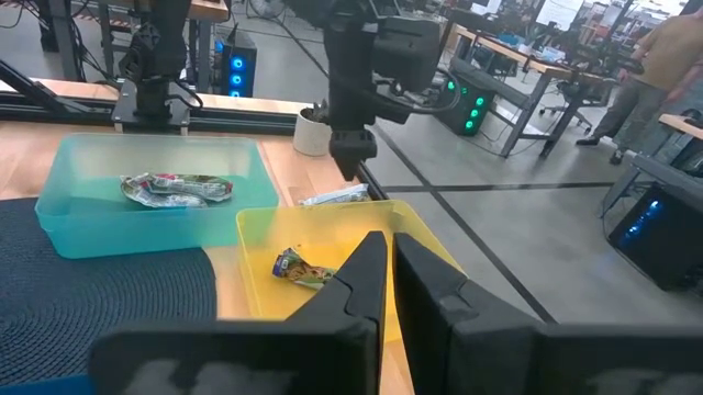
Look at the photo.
i need the depth for pixel [257, 93]
Use m. Roughly is fine. Tell me briefly.

Approximately 3.1 metres.

How distant is pixel [411, 46] from pixel [571, 165]? Use m. Roughly is fine. Tell me briefly.

Just about 4.0 metres.

Who's farther from the camera here, pixel [695, 306] or pixel [588, 26]? Answer in a sentence.

That would be pixel [588, 26].

Which one is deeper in the image, pixel [130, 77] or pixel [690, 264]? Tell me briefly.

Pixel [690, 264], I'd say.

